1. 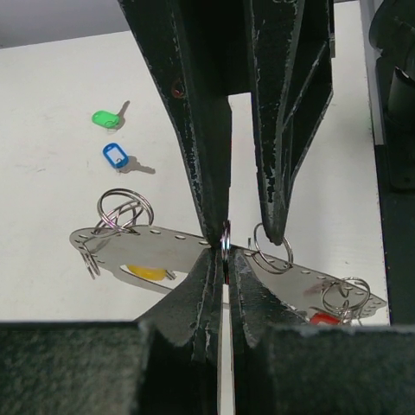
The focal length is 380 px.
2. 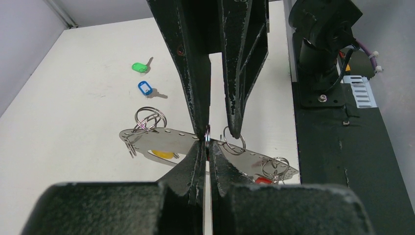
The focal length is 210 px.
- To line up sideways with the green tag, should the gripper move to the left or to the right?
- Left.
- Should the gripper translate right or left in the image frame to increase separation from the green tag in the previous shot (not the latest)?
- Right.
